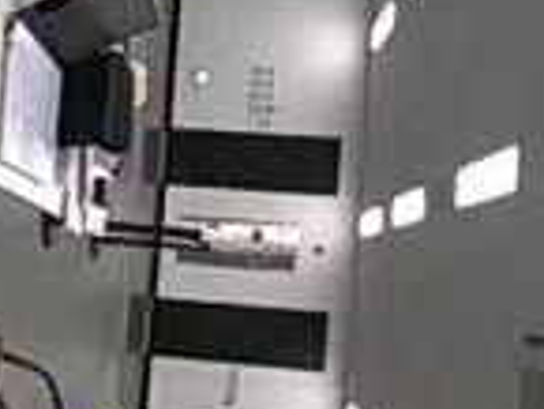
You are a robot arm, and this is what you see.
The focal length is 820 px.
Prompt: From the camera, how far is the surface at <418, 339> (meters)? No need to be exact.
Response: approx. 7.08 meters

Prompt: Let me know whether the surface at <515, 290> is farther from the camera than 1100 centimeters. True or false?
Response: false

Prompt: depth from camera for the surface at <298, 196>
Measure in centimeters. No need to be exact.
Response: approx. 909 centimeters

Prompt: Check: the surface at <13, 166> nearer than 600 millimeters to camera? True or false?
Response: false

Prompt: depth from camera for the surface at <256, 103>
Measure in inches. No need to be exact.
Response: approx. 348 inches

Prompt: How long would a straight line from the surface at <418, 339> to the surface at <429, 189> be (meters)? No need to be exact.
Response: approx. 1.25 meters

